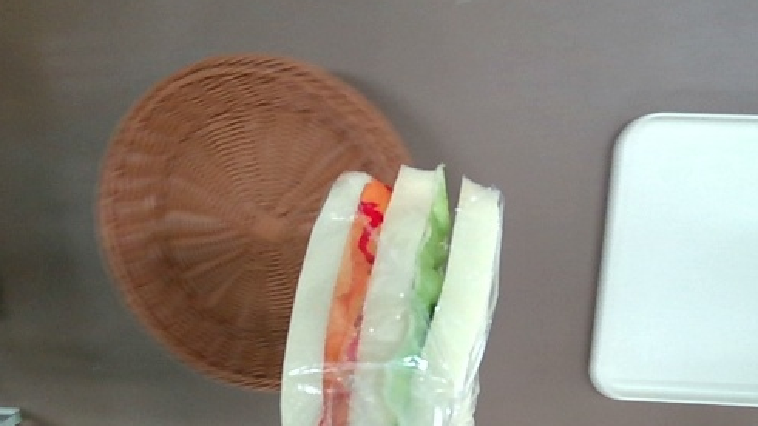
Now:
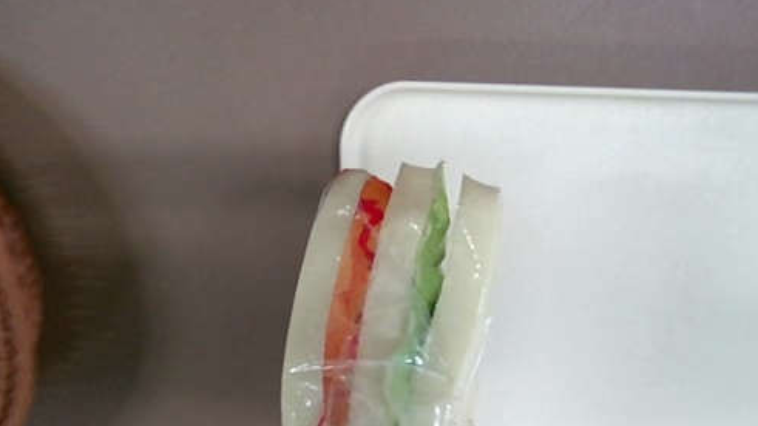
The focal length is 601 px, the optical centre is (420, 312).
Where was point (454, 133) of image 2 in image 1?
[684, 141]
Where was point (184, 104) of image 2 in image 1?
[515, 123]
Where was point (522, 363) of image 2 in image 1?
[715, 293]
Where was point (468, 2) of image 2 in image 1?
[699, 64]
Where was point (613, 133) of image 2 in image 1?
out of view
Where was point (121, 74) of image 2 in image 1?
[478, 106]
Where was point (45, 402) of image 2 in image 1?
hidden
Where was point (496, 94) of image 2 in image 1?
[712, 118]
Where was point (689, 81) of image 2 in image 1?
out of view
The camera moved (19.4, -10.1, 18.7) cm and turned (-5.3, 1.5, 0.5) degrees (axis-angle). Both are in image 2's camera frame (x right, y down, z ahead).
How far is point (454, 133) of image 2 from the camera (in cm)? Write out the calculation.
Match in image 1: (684, 141)
Lens distortion: small
With the camera's turn undone = (684, 141) rotated by (5.3, -1.5, -0.5) degrees = (672, 79)
Shift in x = 672 - 454 = 218 px
Pixels from centre = 672 - 420 = 252 px
Depth = (focal length * move right - pixels from centre * move ahead) / shift = (601 * 19.4 - 252 * 18.7) / 218 = (11659.4 - 4712.4) / 218 = 6947 / 218 = 31.9 cm
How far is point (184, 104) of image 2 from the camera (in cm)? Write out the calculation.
Match in image 1: (515, 123)
Lens distortion: small
With the camera's turn undone = (515, 123) rotated by (5.3, -1.5, -0.5) degrees = (500, 60)
Shift in x = 500 - 184 = 316 px
Pixels from centre = 500 - 420 = 80 px
Depth = (focal length * move right - pixels from centre * move ahead) / shift = (601 * 19.4 - 80 * 18.7) / 316 = (11659.4 - 1496) / 316 = 10163.4 / 316 = 32.2 cm
